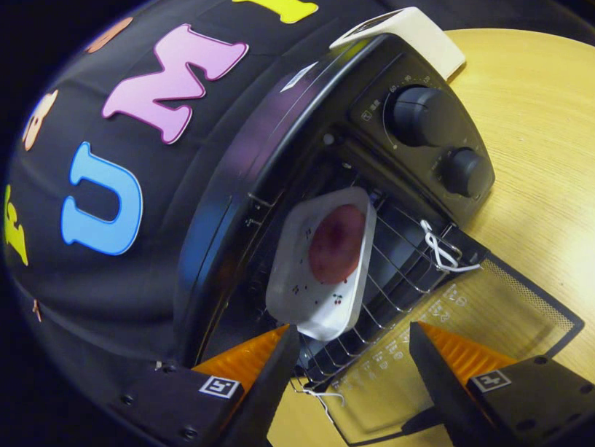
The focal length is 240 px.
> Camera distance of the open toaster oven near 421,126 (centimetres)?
Approx. 9.3 cm.
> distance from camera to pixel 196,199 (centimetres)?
Approx. 66.0 cm.
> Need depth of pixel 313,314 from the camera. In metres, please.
Approx. 0.184 m.
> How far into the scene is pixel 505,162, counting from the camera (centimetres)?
Approx. 16.5 cm.
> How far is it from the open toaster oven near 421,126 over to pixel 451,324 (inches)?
Approx. 7.4 in.
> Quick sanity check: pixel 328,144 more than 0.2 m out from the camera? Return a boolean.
False
